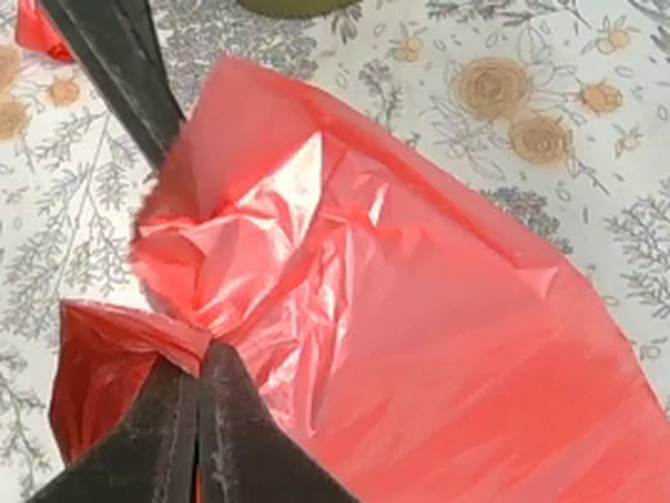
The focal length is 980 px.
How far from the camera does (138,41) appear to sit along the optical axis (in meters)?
0.14

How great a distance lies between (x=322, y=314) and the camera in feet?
0.54

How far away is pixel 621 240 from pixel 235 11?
258 millimetres

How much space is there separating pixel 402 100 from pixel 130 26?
0.41 meters

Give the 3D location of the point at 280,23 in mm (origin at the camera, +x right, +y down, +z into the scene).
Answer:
(-33, -134, 575)

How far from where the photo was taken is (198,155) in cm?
14.5

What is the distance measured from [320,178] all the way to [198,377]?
0.04 meters

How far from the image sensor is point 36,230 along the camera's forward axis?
0.54 meters

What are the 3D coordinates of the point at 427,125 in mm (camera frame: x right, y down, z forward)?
(48, -67, 532)

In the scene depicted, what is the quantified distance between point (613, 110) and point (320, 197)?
0.39 m

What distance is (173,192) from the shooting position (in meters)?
0.14

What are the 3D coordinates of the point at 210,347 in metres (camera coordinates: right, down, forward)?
(-0.019, 0.014, 0.144)

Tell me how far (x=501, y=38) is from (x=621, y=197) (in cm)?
11.4

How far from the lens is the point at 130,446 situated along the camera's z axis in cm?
10.1

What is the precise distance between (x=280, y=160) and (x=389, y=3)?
1.425 ft

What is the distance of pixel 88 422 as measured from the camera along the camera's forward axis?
14.4 cm

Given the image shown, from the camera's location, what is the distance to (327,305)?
0.542ft

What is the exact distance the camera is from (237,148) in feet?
0.49
